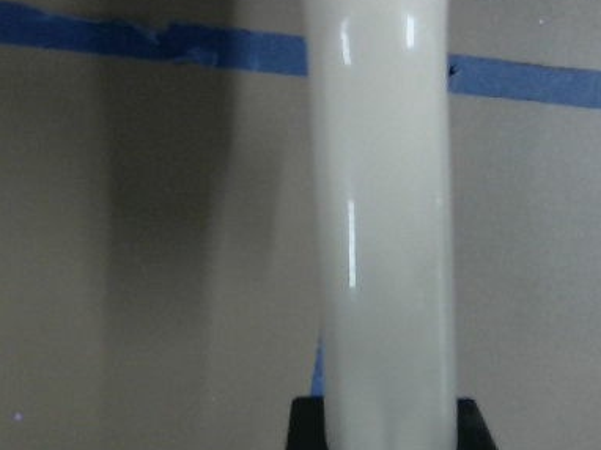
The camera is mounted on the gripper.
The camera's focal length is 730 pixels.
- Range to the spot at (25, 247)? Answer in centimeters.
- 19.4 cm.
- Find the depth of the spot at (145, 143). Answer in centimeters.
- 18.2 cm.
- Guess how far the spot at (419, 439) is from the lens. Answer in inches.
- 5.0 in.
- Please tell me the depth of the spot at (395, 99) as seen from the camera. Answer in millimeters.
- 113 mm.
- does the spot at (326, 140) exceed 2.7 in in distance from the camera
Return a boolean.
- True
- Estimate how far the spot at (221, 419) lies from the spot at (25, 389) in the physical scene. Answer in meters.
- 0.057 m.
